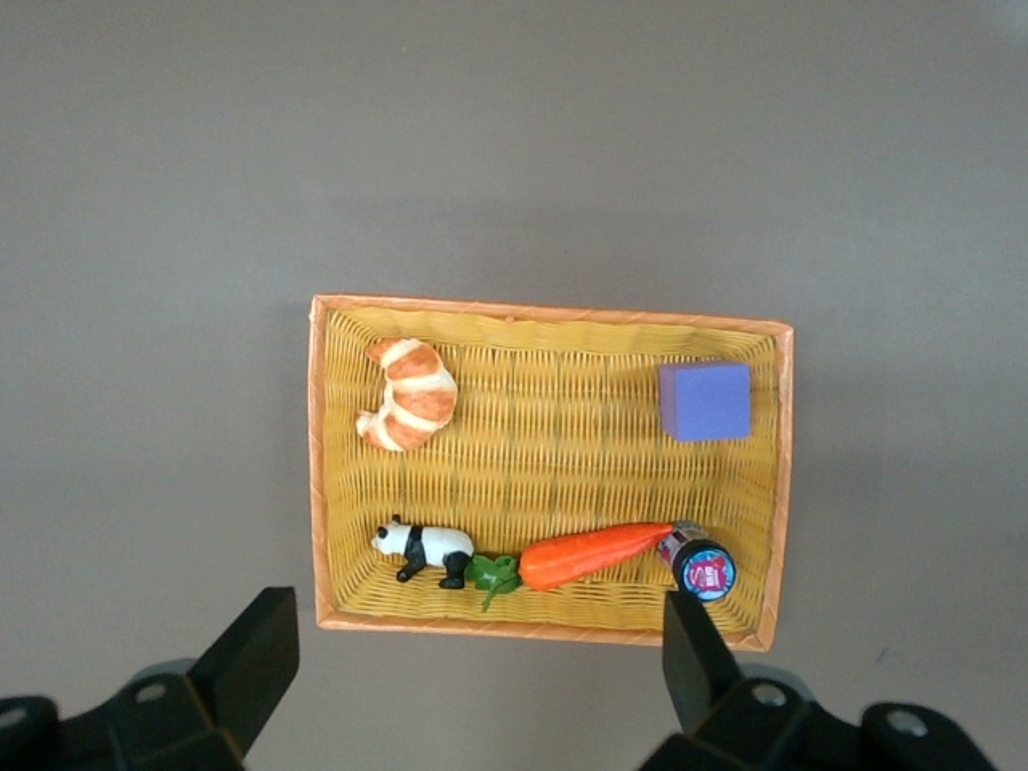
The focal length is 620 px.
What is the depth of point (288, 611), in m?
0.145
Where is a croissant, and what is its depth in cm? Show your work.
Location: (420, 400)
Edge pixels: (400, 450), (416, 340)
Span in pixels = sqrt((416 - 400)^2 + (450 - 340)^2) = 111 px
True span ≈ 9.5 cm
Depth = focal length * true span / span in pixels = 620 * 9.5 / 111 = 53.1 cm
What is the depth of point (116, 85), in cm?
54.2
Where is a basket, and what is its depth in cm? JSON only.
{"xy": [554, 448], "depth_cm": 57.5}
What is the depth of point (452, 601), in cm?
55.1
